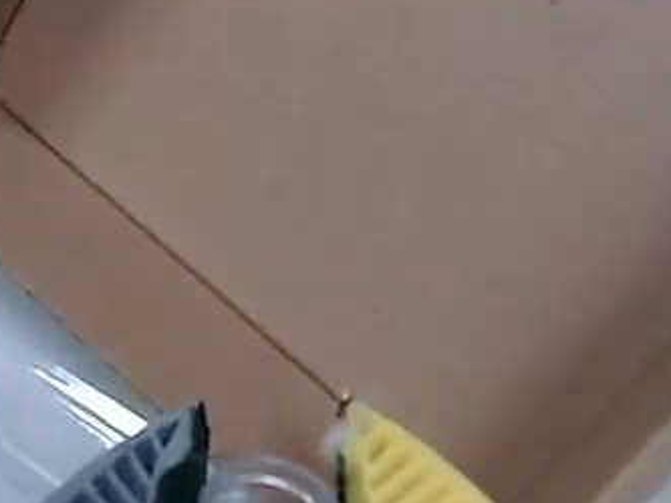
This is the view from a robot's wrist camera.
range to the box near (x=454, y=117): 169 millimetres
range to the spot at (x=61, y=385): 193 millimetres
range to the spot at (x=339, y=37): 175 millimetres
range to the spot at (x=613, y=129): 161 millimetres
range to the spot at (x=537, y=306): 163 millimetres
range to the spot at (x=432, y=294): 168 millimetres
measured depth of the spot at (x=385, y=483): 119 millimetres
